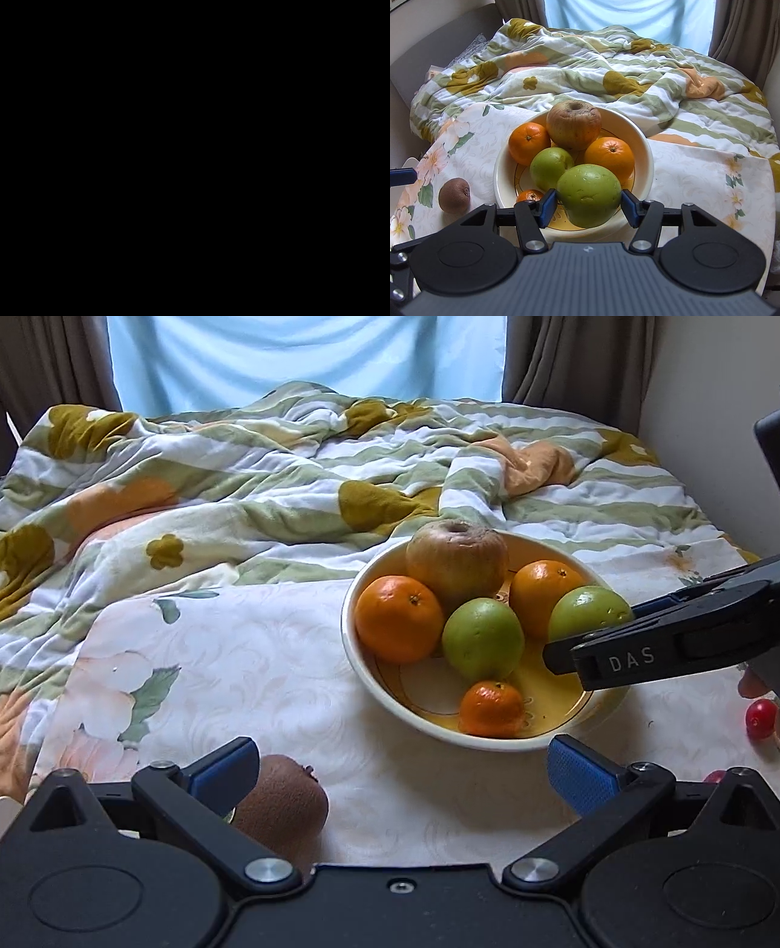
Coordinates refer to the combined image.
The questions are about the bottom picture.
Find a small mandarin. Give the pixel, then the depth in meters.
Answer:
(492, 709), 0.235 meters

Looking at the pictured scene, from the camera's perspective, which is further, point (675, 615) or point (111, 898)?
point (675, 615)

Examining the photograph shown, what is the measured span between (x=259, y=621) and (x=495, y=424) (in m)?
0.920

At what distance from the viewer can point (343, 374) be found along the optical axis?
4.187 ft

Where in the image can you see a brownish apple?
(457,564)

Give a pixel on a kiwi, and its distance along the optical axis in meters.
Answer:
(282, 811), 0.198 meters

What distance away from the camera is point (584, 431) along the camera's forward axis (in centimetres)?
100.0

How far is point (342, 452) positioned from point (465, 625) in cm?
80.2

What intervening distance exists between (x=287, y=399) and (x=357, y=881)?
1.218 meters

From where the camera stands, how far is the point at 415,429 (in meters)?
0.975

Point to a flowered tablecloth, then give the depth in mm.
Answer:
(233, 663), 304 mm

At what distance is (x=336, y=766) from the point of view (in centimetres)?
25.1

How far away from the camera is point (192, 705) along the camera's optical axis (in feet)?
0.918

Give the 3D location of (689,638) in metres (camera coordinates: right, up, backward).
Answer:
(0.100, -0.002, -0.127)

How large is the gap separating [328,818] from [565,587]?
0.204 metres

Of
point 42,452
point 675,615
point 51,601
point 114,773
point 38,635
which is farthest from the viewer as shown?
point 42,452

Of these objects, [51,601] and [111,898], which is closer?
[111,898]

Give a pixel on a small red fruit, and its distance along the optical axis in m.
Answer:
(761, 717), 0.238 m

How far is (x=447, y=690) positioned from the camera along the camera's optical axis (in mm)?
281

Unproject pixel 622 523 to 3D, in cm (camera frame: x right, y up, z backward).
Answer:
(42.7, 20.1, -73.5)

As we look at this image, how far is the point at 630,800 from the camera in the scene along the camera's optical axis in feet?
0.253

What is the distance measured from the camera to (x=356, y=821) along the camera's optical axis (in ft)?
0.748
